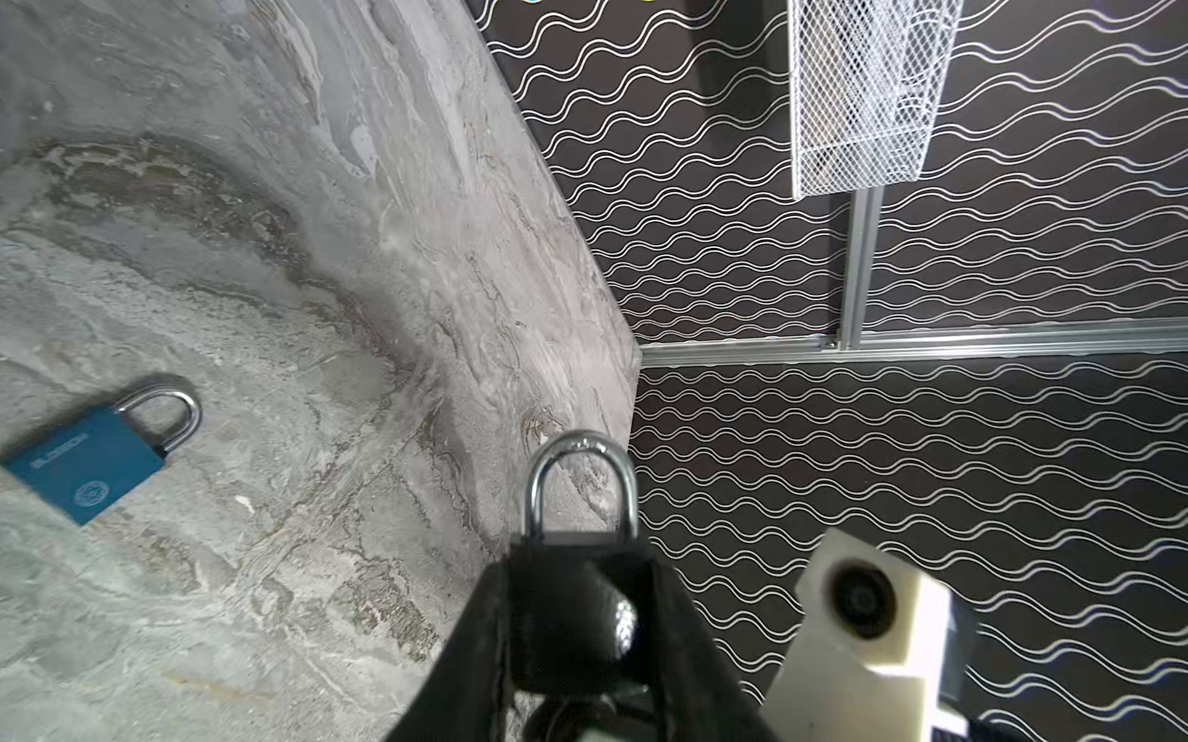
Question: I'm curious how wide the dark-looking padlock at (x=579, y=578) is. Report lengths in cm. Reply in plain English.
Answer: 2.9 cm

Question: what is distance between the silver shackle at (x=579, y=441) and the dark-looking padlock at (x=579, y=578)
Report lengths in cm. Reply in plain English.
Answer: About 2.6 cm, straight-line.

